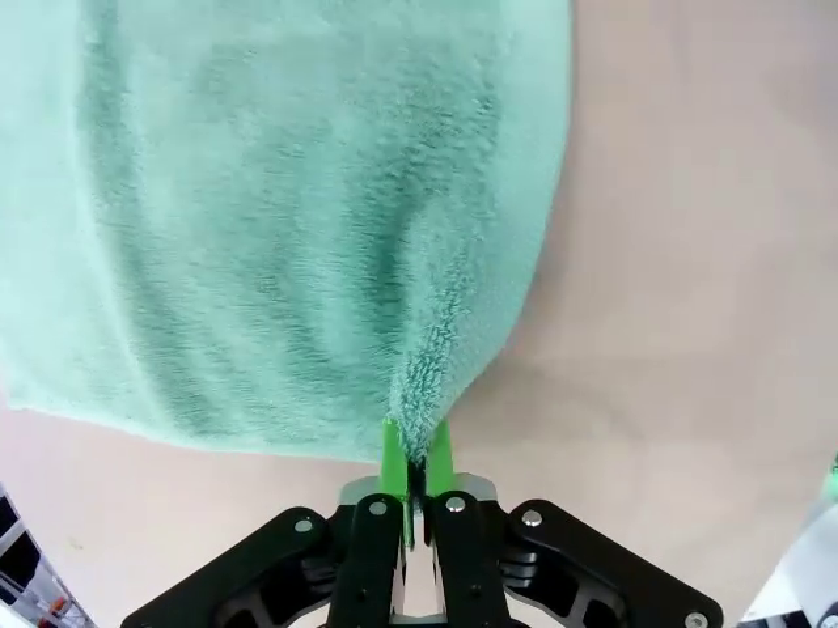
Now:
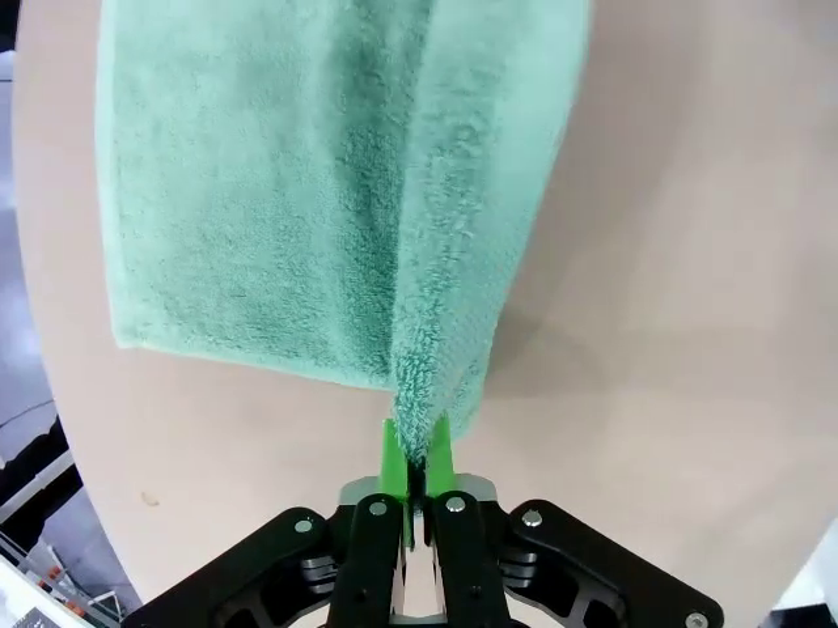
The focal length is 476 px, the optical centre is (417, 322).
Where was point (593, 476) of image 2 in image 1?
hidden
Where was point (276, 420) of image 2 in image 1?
[136, 475]
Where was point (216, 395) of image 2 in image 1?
[87, 451]
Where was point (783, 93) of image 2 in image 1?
[635, 40]
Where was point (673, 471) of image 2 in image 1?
hidden
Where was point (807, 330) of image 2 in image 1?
[707, 359]
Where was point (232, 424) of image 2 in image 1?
[106, 478]
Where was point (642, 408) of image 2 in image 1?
[484, 467]
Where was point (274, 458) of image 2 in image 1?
[146, 510]
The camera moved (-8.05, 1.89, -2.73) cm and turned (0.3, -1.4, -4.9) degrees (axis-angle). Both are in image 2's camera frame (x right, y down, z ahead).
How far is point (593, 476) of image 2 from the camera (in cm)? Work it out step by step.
Match in image 1: hidden, so can't triangulate
Estimated depth ≈ 22.4 cm
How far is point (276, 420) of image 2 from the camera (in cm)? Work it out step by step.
Match in image 1: (136, 475)
Lens distortion: too large to triangulate
Estimated depth ≈ 25.7 cm
